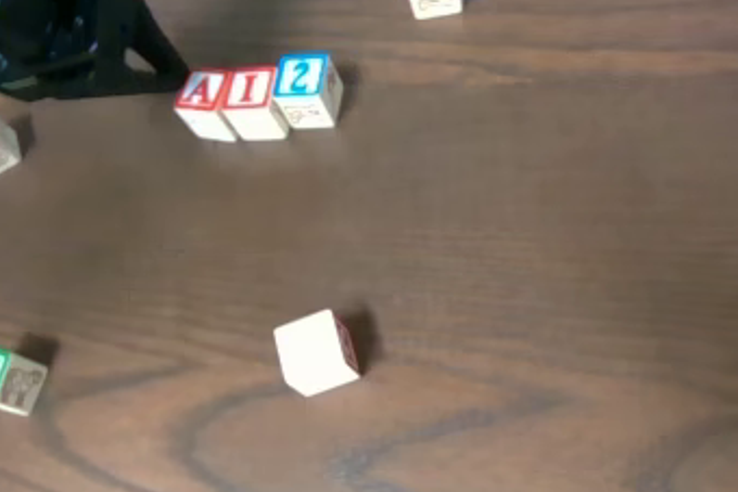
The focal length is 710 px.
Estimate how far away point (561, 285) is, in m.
0.35
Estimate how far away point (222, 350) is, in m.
0.39
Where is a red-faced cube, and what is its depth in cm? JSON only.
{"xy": [207, 83], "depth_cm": 41.5}
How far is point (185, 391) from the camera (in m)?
0.39
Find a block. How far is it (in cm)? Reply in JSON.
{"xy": [313, 339], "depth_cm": 34.1}
